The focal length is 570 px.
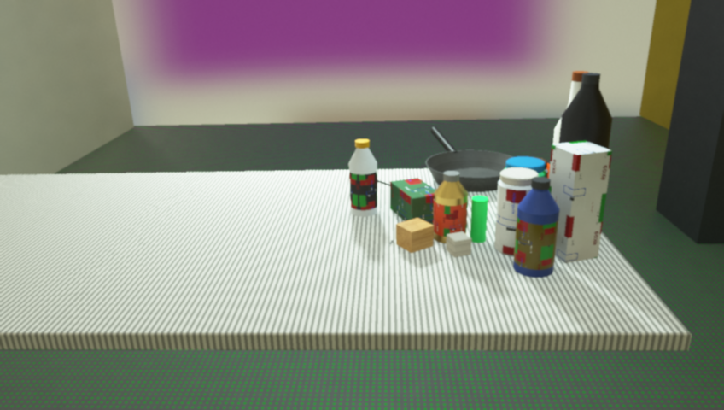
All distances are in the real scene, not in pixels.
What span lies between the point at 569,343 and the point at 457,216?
33.7cm

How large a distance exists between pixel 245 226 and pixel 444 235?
0.42m

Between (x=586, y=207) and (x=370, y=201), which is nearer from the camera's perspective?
(x=586, y=207)

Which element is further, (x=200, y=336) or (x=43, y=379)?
(x=43, y=379)

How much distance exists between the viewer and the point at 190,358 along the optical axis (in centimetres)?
211.1

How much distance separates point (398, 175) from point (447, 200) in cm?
44.8

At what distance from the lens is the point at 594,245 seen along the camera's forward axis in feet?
3.31

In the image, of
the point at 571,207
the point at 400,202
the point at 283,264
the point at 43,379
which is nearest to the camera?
the point at 571,207

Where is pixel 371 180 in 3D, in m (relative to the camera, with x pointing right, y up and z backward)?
(0.021, 0.052, -1.214)

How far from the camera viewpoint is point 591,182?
96.1 cm

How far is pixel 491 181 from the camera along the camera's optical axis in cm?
133.8

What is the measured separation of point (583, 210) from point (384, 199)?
0.49 metres

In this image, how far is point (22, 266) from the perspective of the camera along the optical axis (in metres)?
1.05

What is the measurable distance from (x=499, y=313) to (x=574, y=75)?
52.5cm

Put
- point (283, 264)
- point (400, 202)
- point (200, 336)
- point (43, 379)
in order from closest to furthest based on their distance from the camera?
point (200, 336), point (283, 264), point (400, 202), point (43, 379)

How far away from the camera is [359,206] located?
1.23 m

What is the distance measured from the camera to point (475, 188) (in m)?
1.35

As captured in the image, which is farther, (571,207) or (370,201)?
(370,201)

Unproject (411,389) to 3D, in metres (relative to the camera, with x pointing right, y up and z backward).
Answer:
(0.166, -0.622, -1.914)

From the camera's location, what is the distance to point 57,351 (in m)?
2.18

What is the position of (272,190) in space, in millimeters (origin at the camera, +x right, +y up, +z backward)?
(-223, 35, -1415)

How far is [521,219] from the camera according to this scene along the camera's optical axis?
3.098 feet

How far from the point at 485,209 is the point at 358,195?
28.6cm
